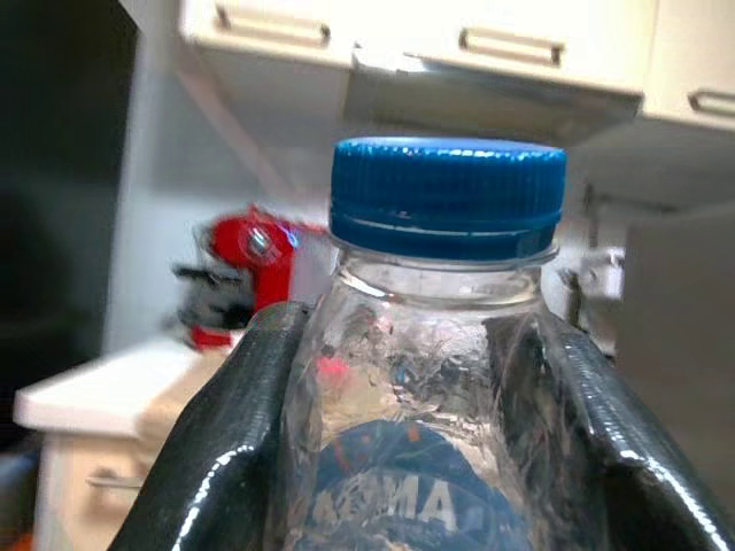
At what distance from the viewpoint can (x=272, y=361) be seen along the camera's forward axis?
70 mm

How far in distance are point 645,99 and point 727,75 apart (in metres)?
0.188

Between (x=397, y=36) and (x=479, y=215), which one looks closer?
(x=479, y=215)

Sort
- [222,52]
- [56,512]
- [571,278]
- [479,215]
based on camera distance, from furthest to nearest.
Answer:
[571,278] > [222,52] > [56,512] > [479,215]

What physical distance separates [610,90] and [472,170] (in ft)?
3.335

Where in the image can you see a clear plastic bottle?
[443, 346]

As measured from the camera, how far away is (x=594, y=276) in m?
1.141

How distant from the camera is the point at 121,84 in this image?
968 millimetres

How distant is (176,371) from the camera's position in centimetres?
72.2

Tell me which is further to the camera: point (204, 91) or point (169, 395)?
point (204, 91)

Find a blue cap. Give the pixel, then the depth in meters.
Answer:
(448, 195), 0.060 meters

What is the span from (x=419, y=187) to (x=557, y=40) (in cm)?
98.9

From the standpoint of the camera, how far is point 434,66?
869 mm

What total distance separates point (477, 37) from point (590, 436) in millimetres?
938

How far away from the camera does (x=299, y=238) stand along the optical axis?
0.902 m

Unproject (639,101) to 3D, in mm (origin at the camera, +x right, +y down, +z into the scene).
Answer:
(545, -335, 920)

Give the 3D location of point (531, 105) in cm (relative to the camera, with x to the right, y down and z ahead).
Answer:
(34.3, -34.2, 96.1)

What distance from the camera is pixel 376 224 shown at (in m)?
0.064

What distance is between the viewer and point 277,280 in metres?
0.898
